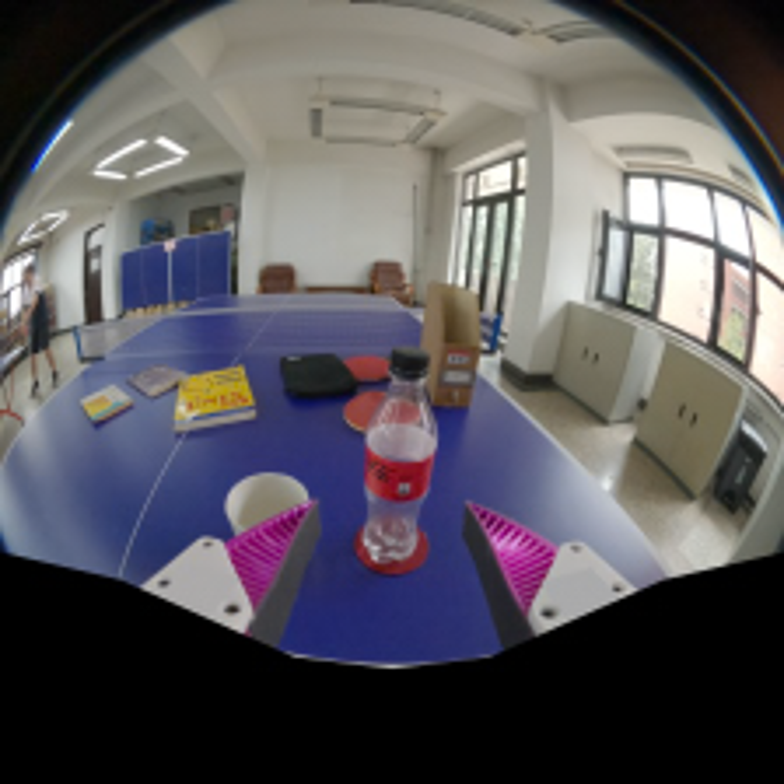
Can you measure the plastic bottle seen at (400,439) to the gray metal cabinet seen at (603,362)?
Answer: It comes to 280.1 centimeters.
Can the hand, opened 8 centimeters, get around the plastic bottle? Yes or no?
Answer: yes
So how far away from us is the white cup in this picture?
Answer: Maybe 29.9 centimeters.
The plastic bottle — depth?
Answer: 23.3 centimeters, roughly.
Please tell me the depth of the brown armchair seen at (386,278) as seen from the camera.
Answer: Close to 567.8 centimeters.
